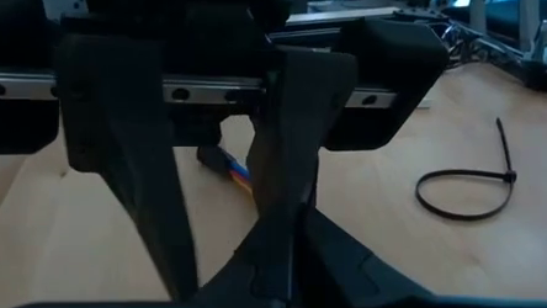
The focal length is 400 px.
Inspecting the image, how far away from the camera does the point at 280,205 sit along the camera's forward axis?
0.103 metres

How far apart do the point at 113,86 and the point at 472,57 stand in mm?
495

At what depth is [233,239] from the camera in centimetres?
26.3

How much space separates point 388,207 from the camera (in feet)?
0.964

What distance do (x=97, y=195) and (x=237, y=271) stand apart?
262 mm

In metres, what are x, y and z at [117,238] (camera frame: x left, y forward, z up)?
(0.105, 0.261, -0.056)

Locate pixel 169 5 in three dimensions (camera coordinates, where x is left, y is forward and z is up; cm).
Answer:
(3.9, 14.6, 5.5)

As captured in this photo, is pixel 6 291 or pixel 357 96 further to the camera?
pixel 6 291

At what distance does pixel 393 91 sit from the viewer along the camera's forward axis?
0.578ft

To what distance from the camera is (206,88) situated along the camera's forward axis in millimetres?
143

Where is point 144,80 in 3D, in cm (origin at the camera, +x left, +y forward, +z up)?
(4.0, 12.1, 2.2)

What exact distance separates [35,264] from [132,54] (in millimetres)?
189

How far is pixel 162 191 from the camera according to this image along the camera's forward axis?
11.5 cm

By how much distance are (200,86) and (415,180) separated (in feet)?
0.756

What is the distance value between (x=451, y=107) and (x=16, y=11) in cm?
40.6

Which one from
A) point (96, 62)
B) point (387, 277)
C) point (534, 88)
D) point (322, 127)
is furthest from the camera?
point (534, 88)

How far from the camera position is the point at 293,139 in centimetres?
13.6

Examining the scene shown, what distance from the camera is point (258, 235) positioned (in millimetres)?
84

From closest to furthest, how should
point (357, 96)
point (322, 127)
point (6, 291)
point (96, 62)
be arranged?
point (96, 62) < point (322, 127) < point (357, 96) < point (6, 291)

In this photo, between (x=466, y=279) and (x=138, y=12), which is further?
(x=466, y=279)

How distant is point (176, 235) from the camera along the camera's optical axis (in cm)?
11.3

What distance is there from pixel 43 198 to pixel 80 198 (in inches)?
1.14

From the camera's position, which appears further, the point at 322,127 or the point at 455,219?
the point at 455,219
